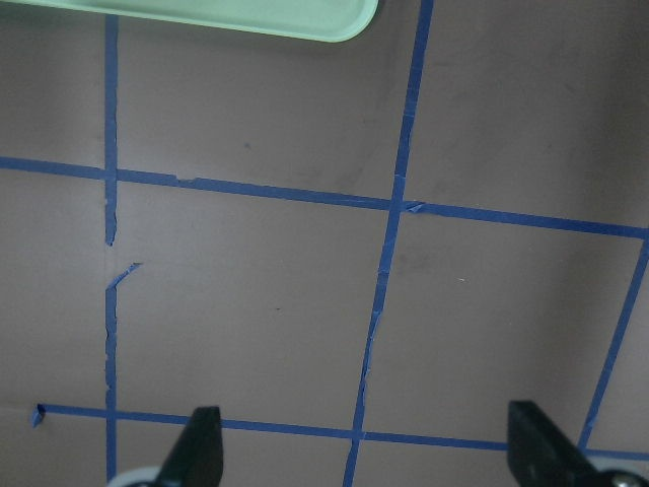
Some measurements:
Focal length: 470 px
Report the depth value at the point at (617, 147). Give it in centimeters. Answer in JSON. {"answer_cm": 40.3}
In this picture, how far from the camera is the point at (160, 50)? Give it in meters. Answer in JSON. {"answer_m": 0.370}
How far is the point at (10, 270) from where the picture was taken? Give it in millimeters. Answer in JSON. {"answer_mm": 418}
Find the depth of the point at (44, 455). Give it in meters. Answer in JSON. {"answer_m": 0.476}
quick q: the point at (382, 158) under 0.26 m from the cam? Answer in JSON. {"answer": false}
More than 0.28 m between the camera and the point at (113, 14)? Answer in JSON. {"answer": true}
